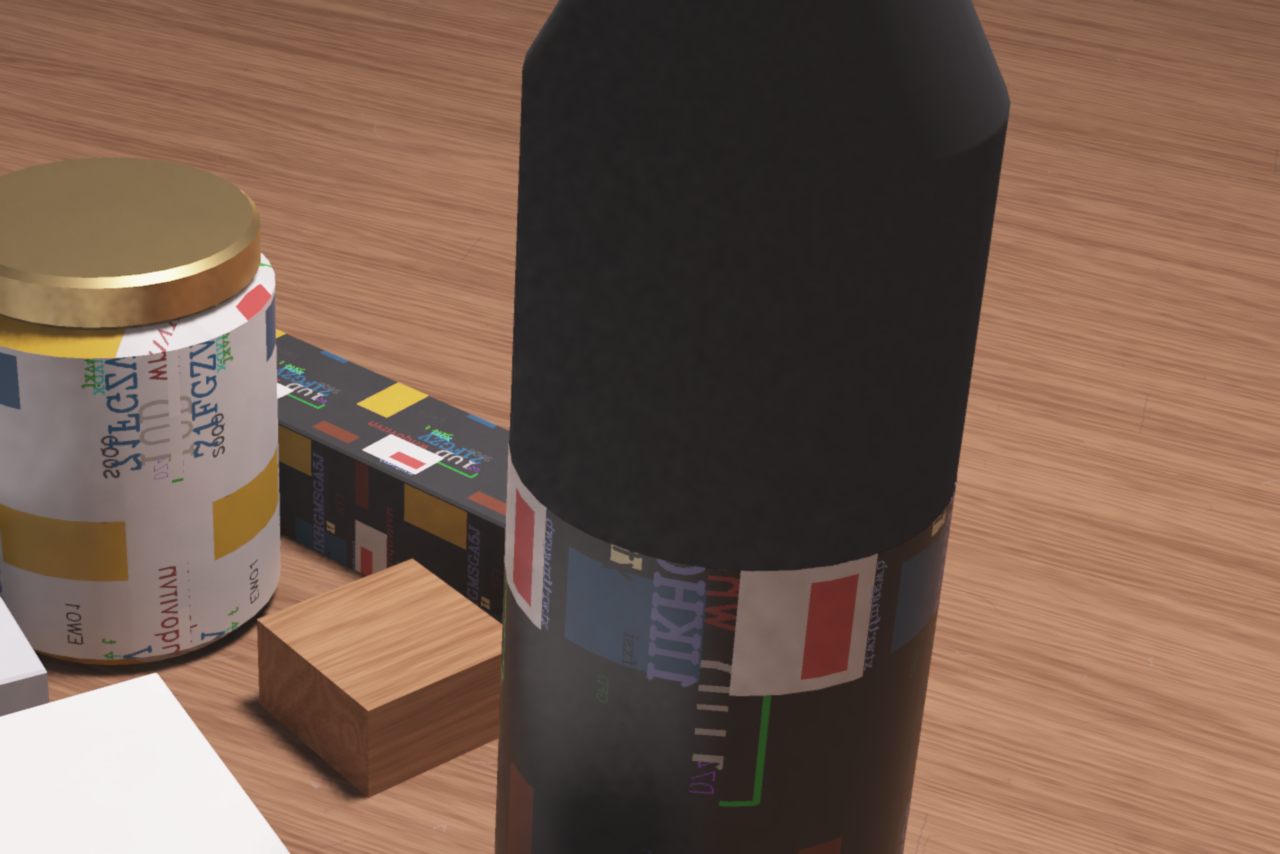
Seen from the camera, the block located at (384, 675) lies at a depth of 60.4 cm.
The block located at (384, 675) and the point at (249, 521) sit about 7.1 cm from each other.
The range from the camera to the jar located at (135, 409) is 60.4 cm.
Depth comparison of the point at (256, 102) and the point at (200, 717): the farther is the point at (256, 102).
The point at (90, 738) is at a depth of 50.7 cm.
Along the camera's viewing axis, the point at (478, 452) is 68.2 cm out.
